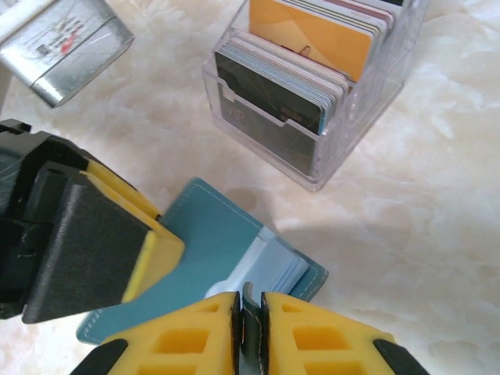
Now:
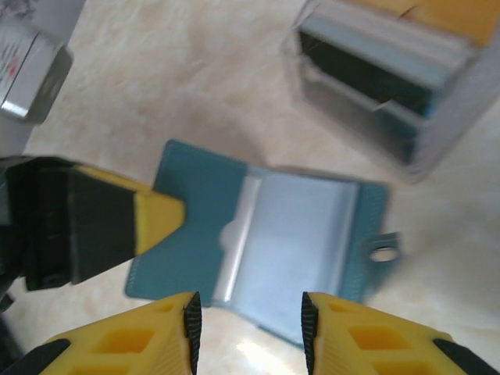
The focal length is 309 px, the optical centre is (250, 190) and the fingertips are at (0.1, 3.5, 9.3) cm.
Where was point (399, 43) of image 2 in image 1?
[296, 73]
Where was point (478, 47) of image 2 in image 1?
[354, 80]
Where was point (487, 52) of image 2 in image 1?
[361, 86]
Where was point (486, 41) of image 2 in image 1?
[359, 77]
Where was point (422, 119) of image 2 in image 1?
[316, 136]
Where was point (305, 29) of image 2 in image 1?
[221, 54]
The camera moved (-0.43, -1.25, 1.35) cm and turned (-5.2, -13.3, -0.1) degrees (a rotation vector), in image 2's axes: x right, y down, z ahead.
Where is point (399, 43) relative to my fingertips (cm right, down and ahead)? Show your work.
Match in image 1: (296, 73)
Lens distortion: small, but the shift is too small to rely on once the turn is undone
Depth ≈ 13.6 cm
Right of the camera ≈ 6.7 cm
Down from the camera ≈ -6.6 cm
Offset = (right, down, depth) - fingertips = (6.7, -6.6, 13.6) - (0.1, 3.5, 9.3) = (6.6, -10.1, 4.3) cm
Between the fingers? no
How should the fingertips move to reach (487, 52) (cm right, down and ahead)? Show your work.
Match in image 1: (361, 86)
Lens distortion: small, but the shift is too small to rely on once the turn is undone
Depth ≈ 12.6 cm
Right of the camera ≈ 9.8 cm
Down from the camera ≈ -5.7 cm
Offset = (right, down, depth) - fingertips = (9.8, -5.7, 12.6) - (0.1, 3.5, 9.3) = (9.7, -9.2, 3.3) cm
Between the fingers? no
